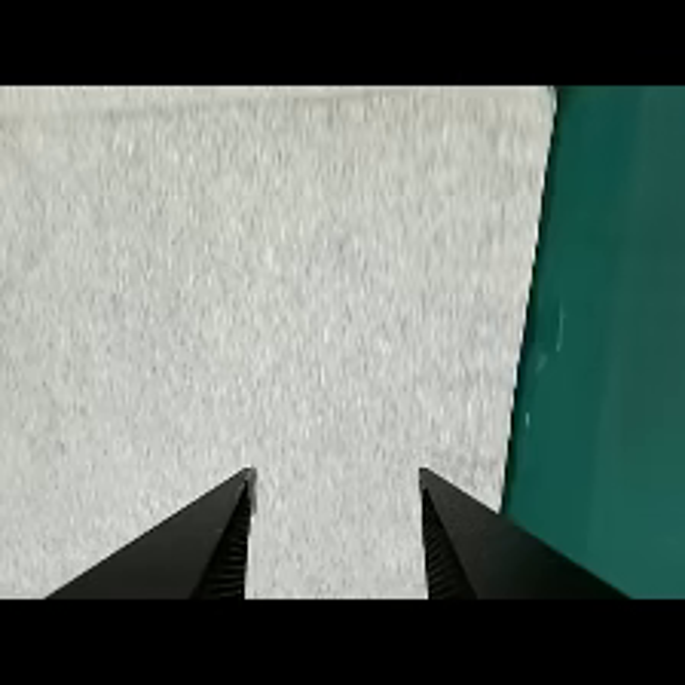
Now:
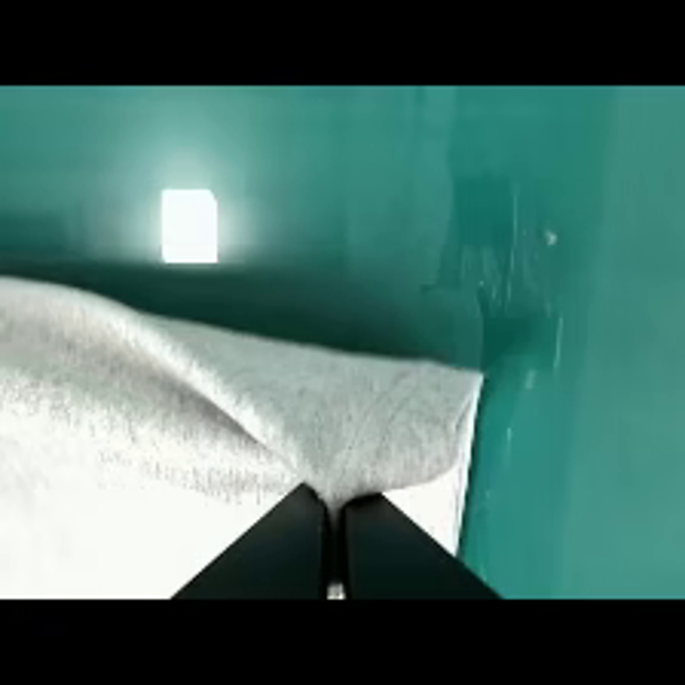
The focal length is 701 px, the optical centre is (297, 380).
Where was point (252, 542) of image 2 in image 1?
on the gripper
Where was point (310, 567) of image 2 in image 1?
on the gripper
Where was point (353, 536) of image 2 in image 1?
on the gripper
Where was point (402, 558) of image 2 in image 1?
on the gripper
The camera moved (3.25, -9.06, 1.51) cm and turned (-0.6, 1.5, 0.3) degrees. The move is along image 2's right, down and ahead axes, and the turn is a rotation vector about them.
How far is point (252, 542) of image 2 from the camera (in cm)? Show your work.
Same point in image 1: it moves with the camera, so can't triangulate
Depth by eye ≈ 12.4 cm
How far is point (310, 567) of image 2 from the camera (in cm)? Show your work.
Same point in image 1: it moves with the camera, so can't triangulate
Depth by eye ≈ 11.7 cm
